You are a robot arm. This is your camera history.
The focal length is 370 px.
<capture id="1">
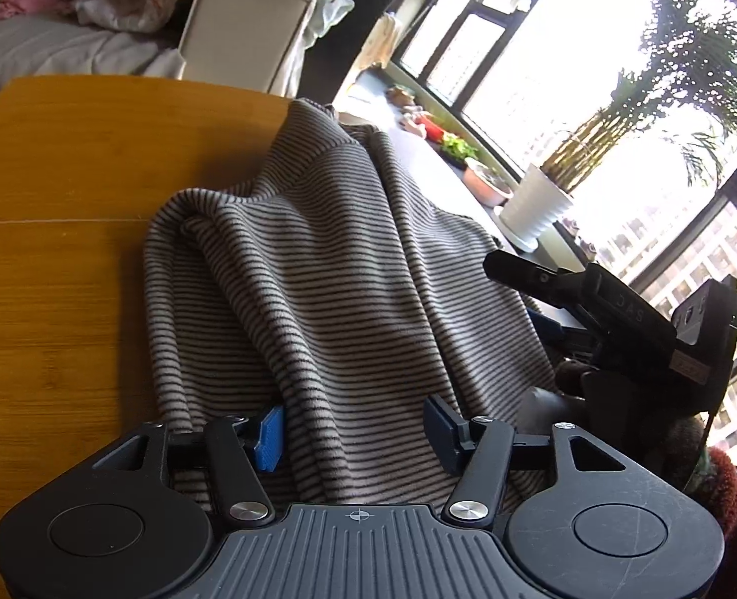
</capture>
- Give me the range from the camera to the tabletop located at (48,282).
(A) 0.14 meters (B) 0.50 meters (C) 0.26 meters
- A
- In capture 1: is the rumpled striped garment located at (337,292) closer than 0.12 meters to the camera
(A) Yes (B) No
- B
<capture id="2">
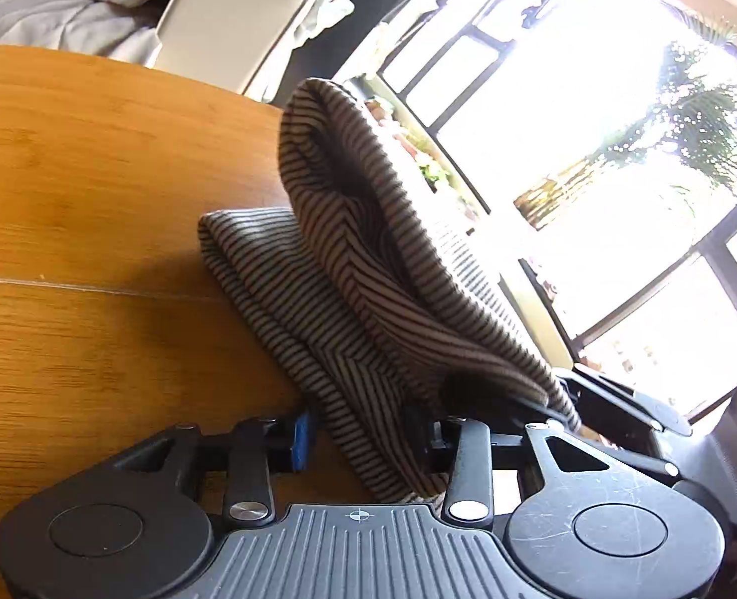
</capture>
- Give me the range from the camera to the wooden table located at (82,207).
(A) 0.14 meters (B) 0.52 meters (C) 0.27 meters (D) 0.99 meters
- A
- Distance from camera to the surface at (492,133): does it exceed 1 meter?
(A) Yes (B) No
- A
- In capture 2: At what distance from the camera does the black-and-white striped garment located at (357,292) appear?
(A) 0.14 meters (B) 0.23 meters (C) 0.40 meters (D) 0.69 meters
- A
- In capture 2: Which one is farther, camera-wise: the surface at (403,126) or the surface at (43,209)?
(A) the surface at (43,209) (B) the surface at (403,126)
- B
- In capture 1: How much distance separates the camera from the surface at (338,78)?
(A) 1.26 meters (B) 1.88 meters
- A
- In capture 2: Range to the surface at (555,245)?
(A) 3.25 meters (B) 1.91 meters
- B
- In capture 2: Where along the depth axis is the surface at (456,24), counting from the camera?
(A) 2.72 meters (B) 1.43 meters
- A
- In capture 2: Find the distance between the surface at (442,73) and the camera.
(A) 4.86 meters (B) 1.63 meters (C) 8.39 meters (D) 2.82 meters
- D
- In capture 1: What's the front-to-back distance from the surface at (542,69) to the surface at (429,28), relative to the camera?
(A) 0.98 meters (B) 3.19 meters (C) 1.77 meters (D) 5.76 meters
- A
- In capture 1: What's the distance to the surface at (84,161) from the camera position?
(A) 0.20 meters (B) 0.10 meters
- A
